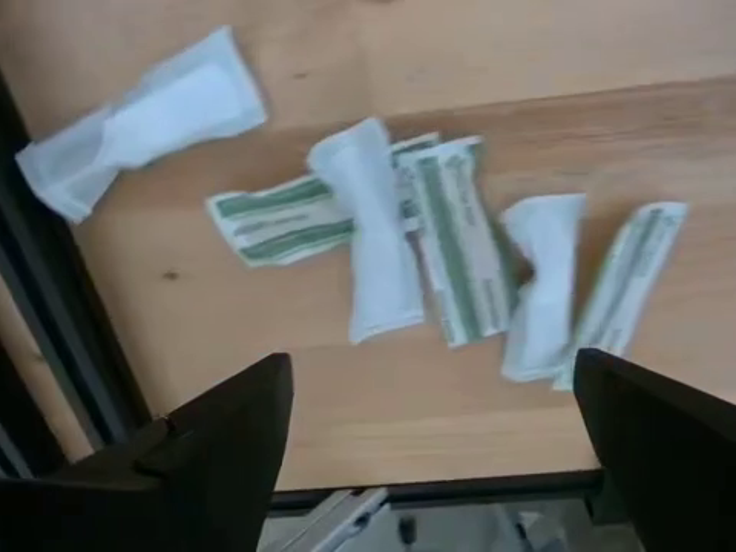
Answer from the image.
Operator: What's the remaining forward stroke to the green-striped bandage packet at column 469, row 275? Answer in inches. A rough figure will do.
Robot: About 3 inches along the axis.
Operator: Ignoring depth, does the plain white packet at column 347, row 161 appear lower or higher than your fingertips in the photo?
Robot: In the photo, the plain white packet at column 347, row 161 appears higher than the fingertips.
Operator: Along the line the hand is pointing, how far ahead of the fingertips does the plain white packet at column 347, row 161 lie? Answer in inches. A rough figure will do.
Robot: Still 3 inches.
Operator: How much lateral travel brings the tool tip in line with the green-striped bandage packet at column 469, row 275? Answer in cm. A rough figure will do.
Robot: Close to 2 centimeters right.
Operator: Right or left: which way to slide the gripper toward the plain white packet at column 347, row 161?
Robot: Should be left.
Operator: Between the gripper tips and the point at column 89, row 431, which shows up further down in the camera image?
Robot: In the camera image, the point at column 89, row 431 appears further down.
